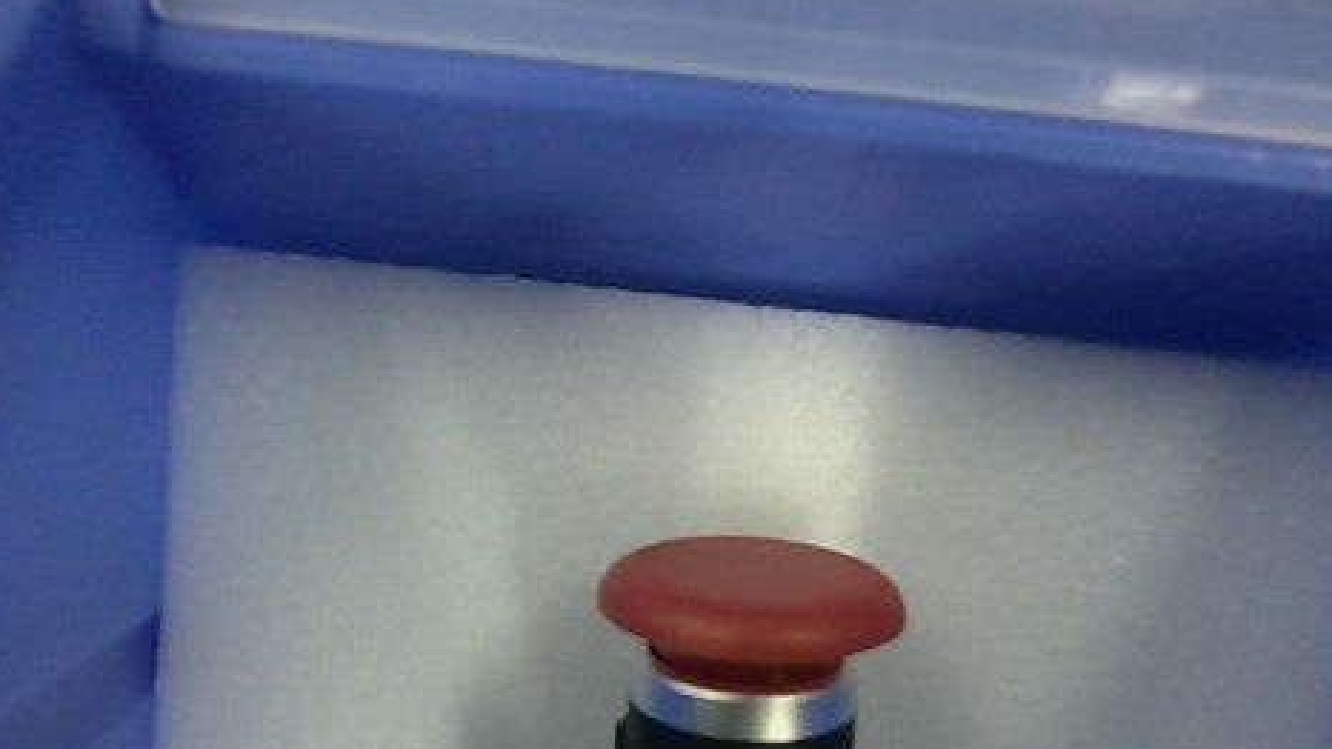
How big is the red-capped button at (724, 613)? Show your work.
Actual size ≈ 3.9 cm
Edge pixels: (604, 613), (904, 613)
Size in the image = 904 − 604 = 300 px
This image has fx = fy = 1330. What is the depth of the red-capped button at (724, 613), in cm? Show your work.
Depth = focal length × actual size / size in the image = 1330 × 3.9 / 300 = 17.3 cm
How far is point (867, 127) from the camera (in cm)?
14.6
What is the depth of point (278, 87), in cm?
14.7
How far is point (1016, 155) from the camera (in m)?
0.147
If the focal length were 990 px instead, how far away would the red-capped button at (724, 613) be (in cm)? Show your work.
Depth = focal length × actual size / size in the image = 990 × 3.9 / 300 = 12.9 cm
